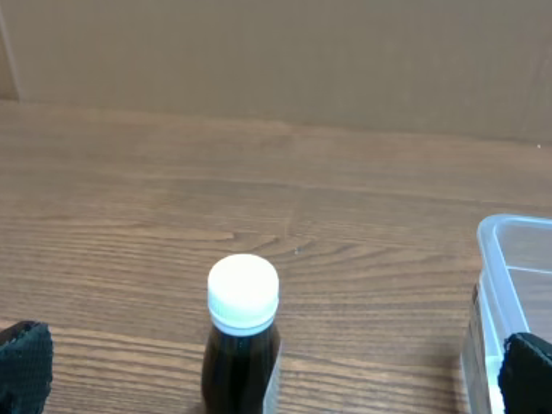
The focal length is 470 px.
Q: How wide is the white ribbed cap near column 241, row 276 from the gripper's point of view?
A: About 1.1 inches.
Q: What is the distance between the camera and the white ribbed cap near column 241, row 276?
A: About 7.7 inches.
